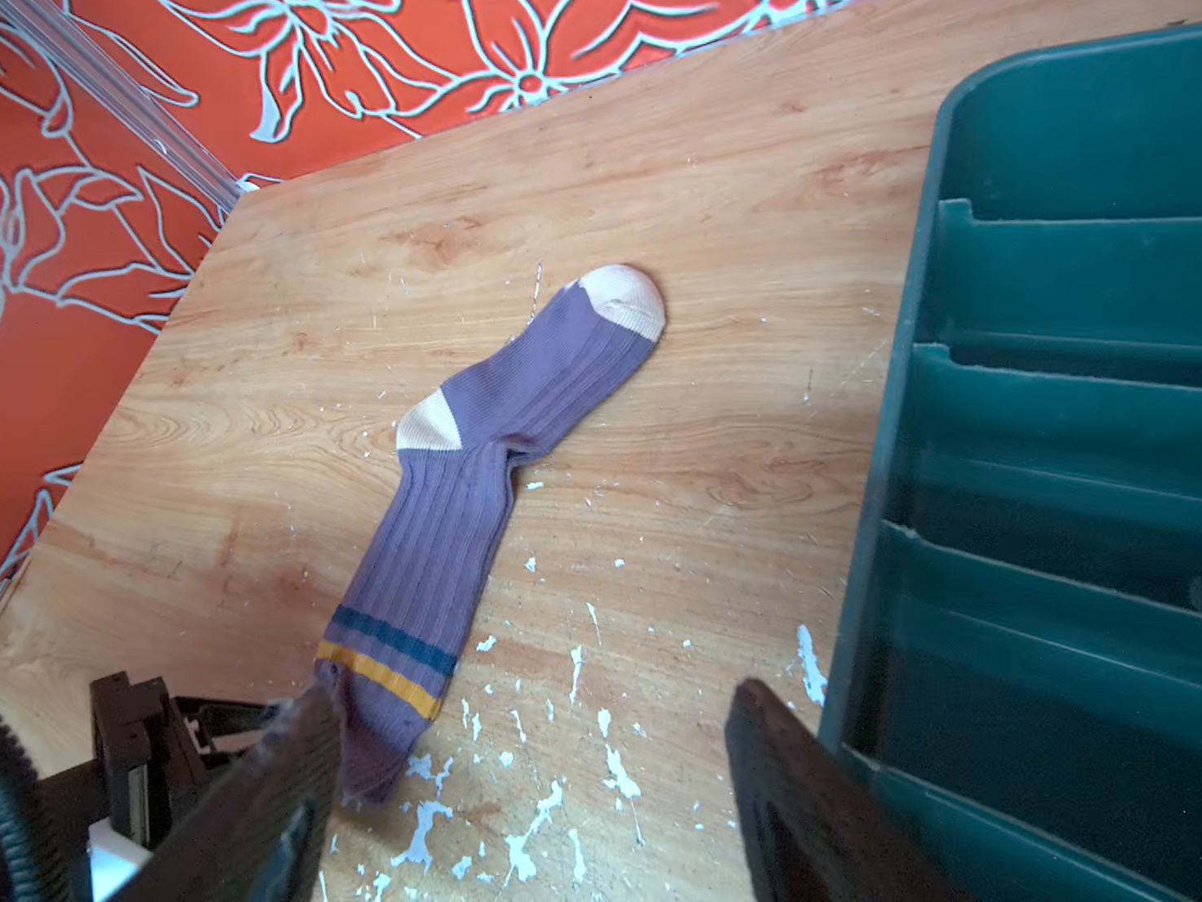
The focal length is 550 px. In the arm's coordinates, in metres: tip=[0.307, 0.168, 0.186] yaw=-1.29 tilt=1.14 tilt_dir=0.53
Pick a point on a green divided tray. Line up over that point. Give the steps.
Green divided tray: at (1085, 689)
Spot straight below the gripper: (732, 762)
Gap right in the picture ≈ 0.119 m
Gap up in the picture ≈ 0.016 m
Picture right, in the arm's axes = (cos(yaw), sin(yaw)) = (cos(-1.29), sin(-1.29)) = (0.277, -0.961)
Picture up, in the arm's axes = (-sin(yaw), cos(yaw)) = (0.961, 0.277)
Move = gap right · picture right + gap up · picture up = 0.119 · (0.277, -0.961) + 0.016 · (0.961, 0.277) = (0.048, -0.110) m
Goal = tip + move = (0.307, 0.168) + (0.048, -0.110) = (0.355, 0.058) m
Distance to move = √(0.048² + (-0.110)²) = 0.120 m
Lined up to begin with (within 0.02 m)? 0.120 ≥ 0.02, so no
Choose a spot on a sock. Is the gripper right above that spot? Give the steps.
Sock: at (497, 417)
Spot straight below the gripper: (732, 762)
Gap right in the picture ≈ -0.105 m
Gap up in the picture ≈ 0.175 m
Picture right, in the arm's axes = (cos(yaw), sin(yaw)) = (cos(-1.29), sin(-1.29)) = (0.277, -0.961)
Picture up, in the arm's axes = (-sin(yaw), cos(yaw)) = (0.961, 0.277)
Move = gap right · picture right + gap up · picture up = -0.105 · (0.277, -0.961) + 0.175 · (0.961, 0.277) = (0.139, 0.149) m
Goal = tip + move = (0.307, 0.168) + (0.139, 0.149) = (0.446, 0.317) m
Distance to move = √(0.139² + 0.149²) = 0.204 m
Lined up (within 0.02 m)? 0.204 ≥ 0.02, so no
